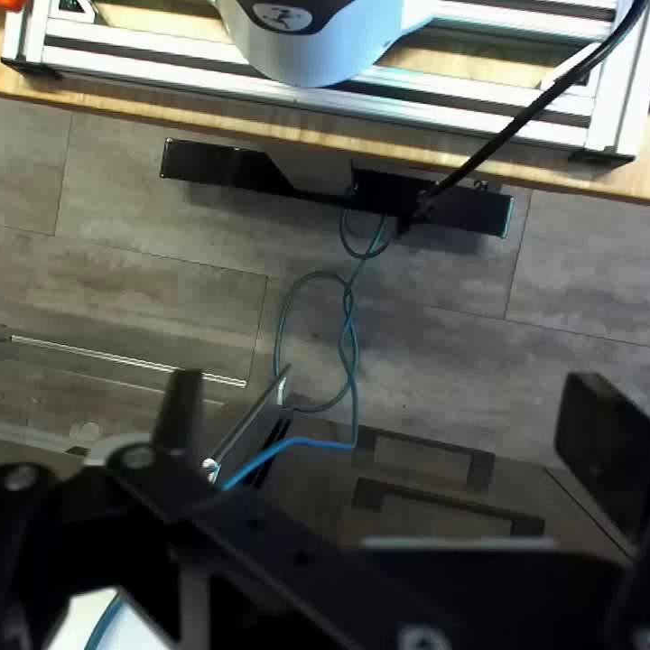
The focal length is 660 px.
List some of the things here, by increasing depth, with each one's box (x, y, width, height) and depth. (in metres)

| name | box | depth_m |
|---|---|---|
| black metal bar | [190, 366, 100, 102] | 0.908 |
| black metal bar | [161, 138, 353, 99] | 1.168 |

